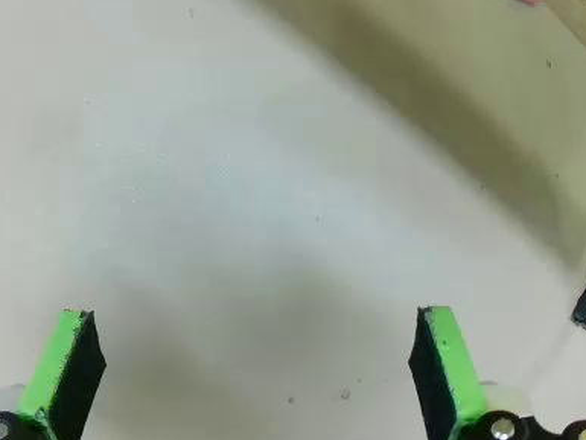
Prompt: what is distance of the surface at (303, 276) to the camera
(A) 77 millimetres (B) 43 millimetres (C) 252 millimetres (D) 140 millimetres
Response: C

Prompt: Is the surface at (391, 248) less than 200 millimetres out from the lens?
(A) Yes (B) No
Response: B

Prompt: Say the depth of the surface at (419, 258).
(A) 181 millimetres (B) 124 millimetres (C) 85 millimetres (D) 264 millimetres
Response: D

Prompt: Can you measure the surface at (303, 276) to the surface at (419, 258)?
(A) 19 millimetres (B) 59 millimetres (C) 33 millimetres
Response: B

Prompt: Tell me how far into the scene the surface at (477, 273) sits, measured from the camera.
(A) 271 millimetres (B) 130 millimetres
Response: A

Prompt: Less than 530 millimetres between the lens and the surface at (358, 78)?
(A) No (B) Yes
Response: B

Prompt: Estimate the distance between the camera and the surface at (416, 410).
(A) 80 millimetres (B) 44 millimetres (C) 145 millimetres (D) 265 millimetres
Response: D

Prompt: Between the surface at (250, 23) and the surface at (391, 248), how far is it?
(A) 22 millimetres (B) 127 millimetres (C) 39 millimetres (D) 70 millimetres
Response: B

